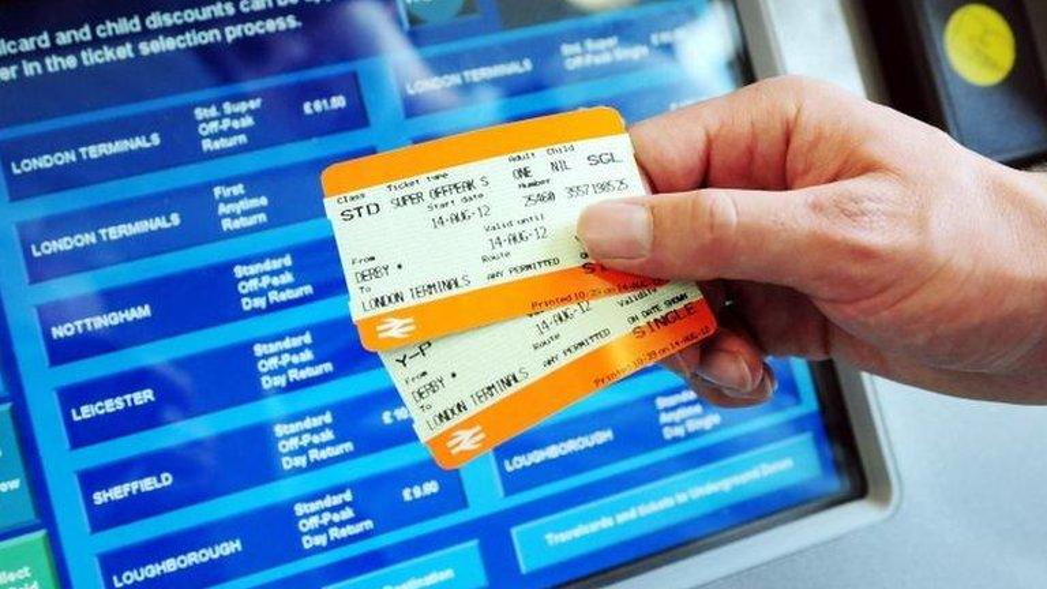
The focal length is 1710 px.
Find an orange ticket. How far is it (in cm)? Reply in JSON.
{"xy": [536, 366], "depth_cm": 46.7}
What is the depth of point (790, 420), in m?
0.600
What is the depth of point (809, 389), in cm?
60.4
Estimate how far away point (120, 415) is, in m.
0.531
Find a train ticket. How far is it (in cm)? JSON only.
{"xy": [477, 225], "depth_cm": 46.9}
